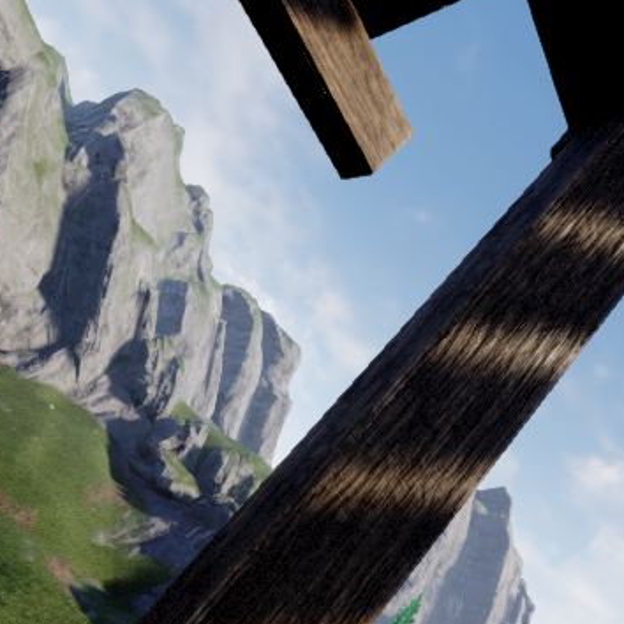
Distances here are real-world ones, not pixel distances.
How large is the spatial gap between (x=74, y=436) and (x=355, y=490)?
75.6 metres

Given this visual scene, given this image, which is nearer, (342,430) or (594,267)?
(342,430)

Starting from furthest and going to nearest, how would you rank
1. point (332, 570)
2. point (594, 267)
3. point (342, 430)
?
point (594, 267), point (342, 430), point (332, 570)

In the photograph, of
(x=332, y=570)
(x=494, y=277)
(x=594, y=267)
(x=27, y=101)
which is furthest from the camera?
(x=27, y=101)

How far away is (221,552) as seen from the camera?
1.26 m

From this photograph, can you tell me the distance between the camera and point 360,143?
2.84 meters

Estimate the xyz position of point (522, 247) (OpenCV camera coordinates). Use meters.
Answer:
(0.56, -0.16, 1.54)

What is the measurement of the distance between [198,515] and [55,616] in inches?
1091

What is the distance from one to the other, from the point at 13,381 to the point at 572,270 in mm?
79821

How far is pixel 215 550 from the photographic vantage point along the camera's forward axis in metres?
1.29

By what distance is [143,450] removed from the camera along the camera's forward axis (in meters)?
76.5

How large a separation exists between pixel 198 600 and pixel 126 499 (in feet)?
237

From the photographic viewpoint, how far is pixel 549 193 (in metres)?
1.70

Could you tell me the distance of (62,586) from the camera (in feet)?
142

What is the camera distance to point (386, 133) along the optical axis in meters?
2.93

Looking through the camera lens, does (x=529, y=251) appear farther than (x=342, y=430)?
Yes

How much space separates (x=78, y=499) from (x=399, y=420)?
220ft

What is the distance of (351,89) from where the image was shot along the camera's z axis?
9.15 ft

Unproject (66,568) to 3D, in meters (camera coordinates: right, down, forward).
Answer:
(-22.10, 23.10, 47.52)

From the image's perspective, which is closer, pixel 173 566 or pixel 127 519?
pixel 173 566

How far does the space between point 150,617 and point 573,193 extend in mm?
1564

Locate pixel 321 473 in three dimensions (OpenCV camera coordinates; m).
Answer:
(0.02, 0.37, 1.25)

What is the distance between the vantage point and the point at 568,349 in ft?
5.17
